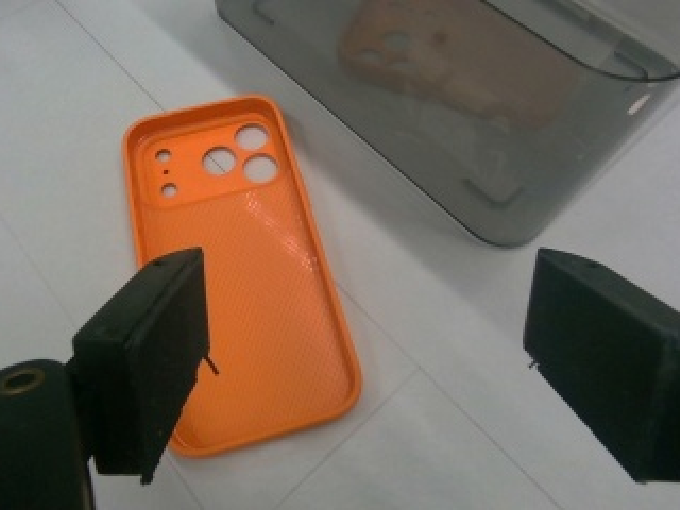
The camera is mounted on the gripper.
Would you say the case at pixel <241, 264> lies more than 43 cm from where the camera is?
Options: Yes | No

No

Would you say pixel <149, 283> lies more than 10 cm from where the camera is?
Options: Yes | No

No

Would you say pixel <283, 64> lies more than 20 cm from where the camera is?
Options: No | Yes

Yes

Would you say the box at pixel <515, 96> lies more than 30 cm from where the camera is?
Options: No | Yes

No

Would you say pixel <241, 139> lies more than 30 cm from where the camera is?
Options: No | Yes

No

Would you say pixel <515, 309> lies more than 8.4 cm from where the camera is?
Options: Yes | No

Yes

